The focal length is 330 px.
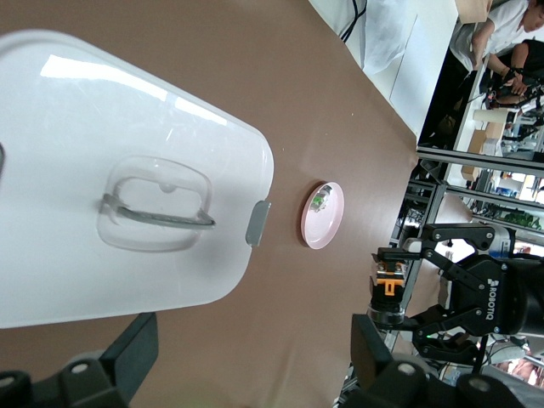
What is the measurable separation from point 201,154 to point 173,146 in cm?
3.6

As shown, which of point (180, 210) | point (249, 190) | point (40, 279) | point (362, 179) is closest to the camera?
point (40, 279)

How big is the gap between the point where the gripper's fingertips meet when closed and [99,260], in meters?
0.203

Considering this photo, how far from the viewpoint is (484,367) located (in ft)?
1.106

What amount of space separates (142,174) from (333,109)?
0.596 meters

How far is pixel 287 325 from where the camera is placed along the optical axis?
0.899m

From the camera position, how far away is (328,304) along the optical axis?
1062mm

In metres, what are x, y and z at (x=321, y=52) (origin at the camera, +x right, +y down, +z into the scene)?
(0.102, -0.337, 0.710)

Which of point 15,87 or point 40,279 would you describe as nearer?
point 15,87

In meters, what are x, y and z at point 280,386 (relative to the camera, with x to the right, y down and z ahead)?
(0.018, 0.522, 0.956)

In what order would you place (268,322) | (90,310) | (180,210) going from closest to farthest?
(90,310) < (180,210) < (268,322)

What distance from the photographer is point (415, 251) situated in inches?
12.68

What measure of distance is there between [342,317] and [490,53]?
199.7 centimetres

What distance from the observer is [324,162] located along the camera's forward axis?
0.832 m

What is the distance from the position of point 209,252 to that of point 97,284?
0.429 ft

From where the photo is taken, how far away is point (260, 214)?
0.449 metres

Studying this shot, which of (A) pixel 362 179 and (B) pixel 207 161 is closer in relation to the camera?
(B) pixel 207 161

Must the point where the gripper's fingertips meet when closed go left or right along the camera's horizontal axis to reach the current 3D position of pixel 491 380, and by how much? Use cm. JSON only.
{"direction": "right", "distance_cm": 7.3}

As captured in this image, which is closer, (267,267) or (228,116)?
(228,116)

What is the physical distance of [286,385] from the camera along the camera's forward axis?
0.984m

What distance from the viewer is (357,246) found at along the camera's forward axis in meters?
1.119

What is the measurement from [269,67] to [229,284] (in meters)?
0.400

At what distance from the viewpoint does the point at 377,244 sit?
1265mm

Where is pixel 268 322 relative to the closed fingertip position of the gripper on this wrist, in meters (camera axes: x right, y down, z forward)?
(-0.006, 0.225, 0.657)

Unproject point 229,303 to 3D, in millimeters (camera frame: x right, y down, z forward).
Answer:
(-94, 200, 692)

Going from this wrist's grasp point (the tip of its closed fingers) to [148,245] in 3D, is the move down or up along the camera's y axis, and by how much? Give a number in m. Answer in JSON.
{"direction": "up", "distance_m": 0.024}

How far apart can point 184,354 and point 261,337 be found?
23.8cm
